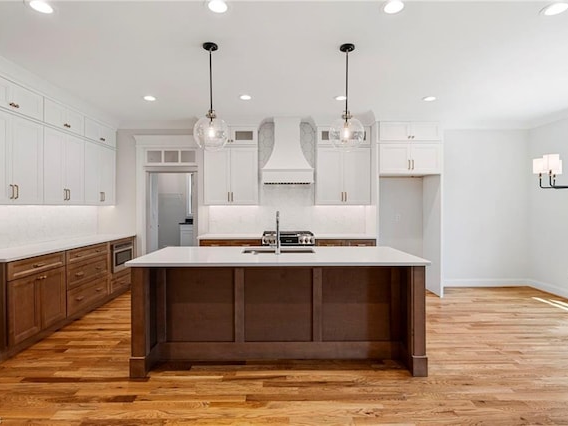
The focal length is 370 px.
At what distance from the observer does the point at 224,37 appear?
2.98 meters

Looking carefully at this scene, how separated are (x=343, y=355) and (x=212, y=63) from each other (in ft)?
9.63

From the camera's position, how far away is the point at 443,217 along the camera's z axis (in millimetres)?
5896

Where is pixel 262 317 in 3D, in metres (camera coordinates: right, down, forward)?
(-0.19, 0.90, 3.15)

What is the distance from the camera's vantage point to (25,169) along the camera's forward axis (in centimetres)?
377

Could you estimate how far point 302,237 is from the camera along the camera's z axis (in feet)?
17.1

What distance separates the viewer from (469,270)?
20.0ft

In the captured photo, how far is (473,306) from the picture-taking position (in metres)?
4.88

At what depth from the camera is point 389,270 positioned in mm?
3167

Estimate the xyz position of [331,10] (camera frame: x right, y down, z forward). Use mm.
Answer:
(336, -1439, 2609)

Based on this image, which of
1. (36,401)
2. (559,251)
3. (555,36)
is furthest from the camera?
(559,251)

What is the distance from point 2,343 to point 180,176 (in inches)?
213

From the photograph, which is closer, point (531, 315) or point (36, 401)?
point (36, 401)

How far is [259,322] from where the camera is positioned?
315 centimetres

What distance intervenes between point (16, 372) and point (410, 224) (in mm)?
5455

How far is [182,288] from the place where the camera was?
3138 millimetres

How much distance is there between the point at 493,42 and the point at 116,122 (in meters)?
5.15

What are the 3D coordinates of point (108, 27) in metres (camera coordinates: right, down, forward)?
(-1.36, -1.43, 2.81)

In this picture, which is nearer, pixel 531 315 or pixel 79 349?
pixel 79 349

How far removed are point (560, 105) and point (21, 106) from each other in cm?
648

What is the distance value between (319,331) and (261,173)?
3.14m

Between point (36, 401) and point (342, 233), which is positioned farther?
point (342, 233)

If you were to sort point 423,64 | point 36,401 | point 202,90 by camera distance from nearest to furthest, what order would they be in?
point 36,401 → point 423,64 → point 202,90
